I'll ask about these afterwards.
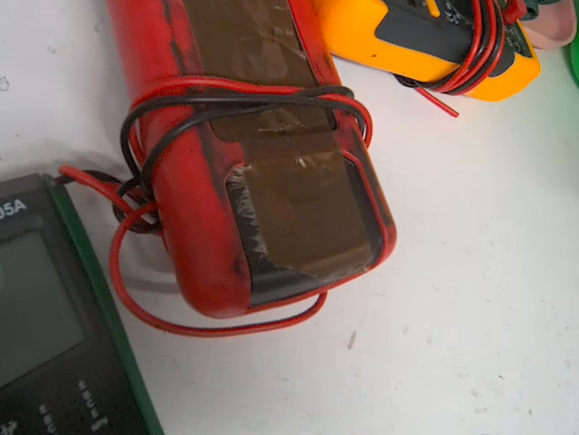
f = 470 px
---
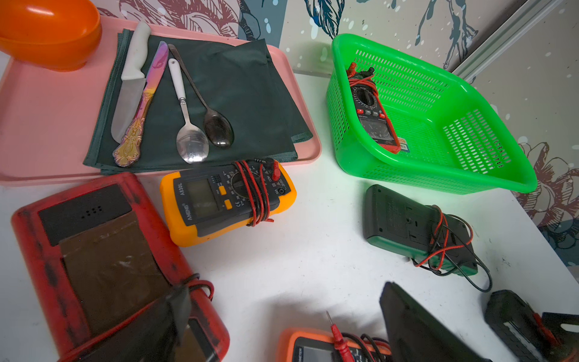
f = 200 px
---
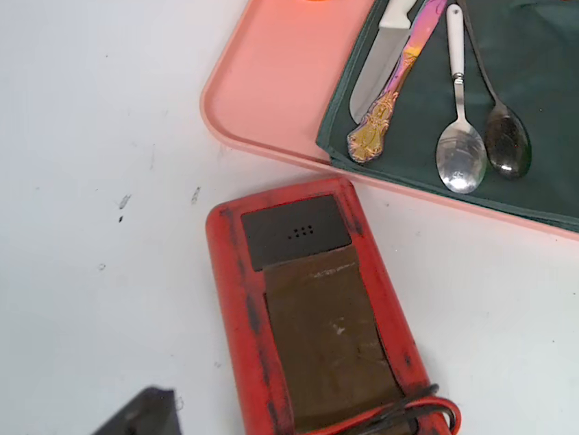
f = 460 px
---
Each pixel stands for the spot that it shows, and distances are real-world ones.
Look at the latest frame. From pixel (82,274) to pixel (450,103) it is 260mm.
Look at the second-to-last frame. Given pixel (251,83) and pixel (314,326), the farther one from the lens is pixel (251,83).
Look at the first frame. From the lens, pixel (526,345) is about 257mm away.
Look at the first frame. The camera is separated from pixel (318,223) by 162mm.
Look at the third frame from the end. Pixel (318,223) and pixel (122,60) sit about 86mm from each other.
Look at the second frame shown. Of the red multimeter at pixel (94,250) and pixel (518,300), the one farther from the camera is pixel (518,300).
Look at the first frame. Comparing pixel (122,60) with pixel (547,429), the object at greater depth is pixel (547,429).
